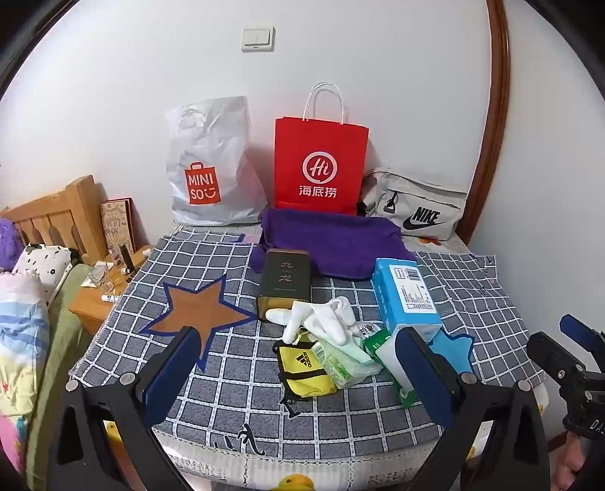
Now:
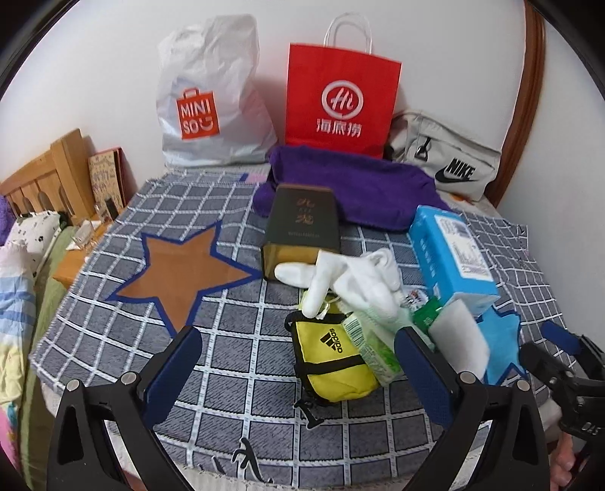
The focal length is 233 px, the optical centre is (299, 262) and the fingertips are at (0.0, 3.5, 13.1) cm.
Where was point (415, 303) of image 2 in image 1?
[368, 333]
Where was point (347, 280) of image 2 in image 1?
[313, 319]
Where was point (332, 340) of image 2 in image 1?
[304, 359]
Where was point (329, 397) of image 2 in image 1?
[301, 393]
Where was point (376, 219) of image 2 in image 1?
[344, 271]
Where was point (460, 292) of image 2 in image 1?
[402, 324]
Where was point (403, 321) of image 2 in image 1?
[353, 347]
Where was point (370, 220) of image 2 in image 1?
[340, 272]
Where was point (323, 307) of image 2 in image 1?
[296, 337]
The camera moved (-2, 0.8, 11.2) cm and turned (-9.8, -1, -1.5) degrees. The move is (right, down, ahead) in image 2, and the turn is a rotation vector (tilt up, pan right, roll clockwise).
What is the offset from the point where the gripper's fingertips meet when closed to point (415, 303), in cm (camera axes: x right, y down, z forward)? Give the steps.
In image 1: (368, 333)
Lens distortion: too large to triangulate
Estimated depth ≈ 23.3 cm
Right of the camera ≈ 13.0 cm
Down from the camera ≈ 4.6 cm
From the fingertips = (right, down, depth) - fingertips = (13.0, 4.6, 23.3) - (0.0, 3.5, 13.1) = (13.0, 1.1, 10.2) cm
If I closed now, would that point be between the fingertips? no
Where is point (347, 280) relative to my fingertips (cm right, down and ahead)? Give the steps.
In image 1: (313, 319)
Lens distortion: small
Corrected for the turn = (313, 319) rotated by (9.8, 1, 1.5) degrees = (316, 279)
Shift in x = 316 - 347 = -31 px
Pixels from centre = 316 - 299 = 17 px
Depth = (focal length * move right - pixels from centre * move ahead) / shift = (233 * (-2) - 17 * 11.2) / (-31) = (-466 - 190.4) / (-31) = -656.4 / (-31) = 21.2 cm
Right of the camera = (x - centre x) * depth / focal length = (347 - 299) * 21.2 / 233 = 4.4 cm
Down from the camera = (y - centre y) * depth / focal length = (280 - 262) * 21.2 / 233 = 1.6 cm
From the fingertips = (right, down, depth) - fingertips = (4.4, 1.6, 21.2) - (0.0, 3.5, 13.1) = (4.4, -1.9, 8.1) cm
If I closed now, would that point be between the fingertips? no
